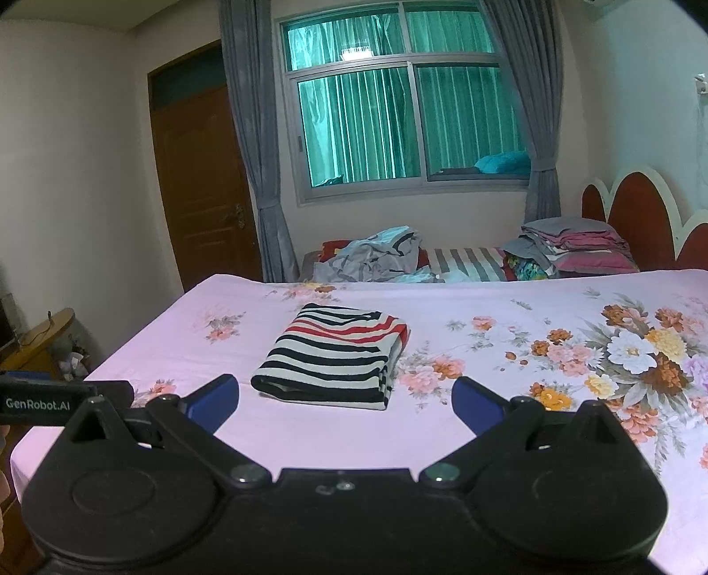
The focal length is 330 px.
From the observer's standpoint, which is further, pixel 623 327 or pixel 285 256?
pixel 285 256

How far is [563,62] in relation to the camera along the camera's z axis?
1.446 meters

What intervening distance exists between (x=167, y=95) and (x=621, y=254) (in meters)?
3.194

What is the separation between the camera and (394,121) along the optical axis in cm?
202.2

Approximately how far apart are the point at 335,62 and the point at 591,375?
7.577ft

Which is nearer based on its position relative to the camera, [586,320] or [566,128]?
[586,320]

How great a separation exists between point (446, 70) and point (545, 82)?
70.5cm

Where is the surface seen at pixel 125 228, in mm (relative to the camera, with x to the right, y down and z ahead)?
(-1727, -570, 2098)

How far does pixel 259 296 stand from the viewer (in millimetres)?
912

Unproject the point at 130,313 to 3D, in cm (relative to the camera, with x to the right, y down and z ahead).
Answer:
(-168.3, 9.4, 215.1)

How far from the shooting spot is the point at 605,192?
1.469 meters

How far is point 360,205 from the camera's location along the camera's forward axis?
2.160 meters

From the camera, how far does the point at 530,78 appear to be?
1528 millimetres

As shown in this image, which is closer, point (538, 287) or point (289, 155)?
point (538, 287)

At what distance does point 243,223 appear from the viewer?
7.508 feet

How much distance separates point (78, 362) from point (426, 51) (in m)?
2.956

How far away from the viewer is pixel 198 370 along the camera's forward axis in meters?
0.606

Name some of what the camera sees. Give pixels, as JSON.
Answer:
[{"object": "curtained window", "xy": [407, 120]}]
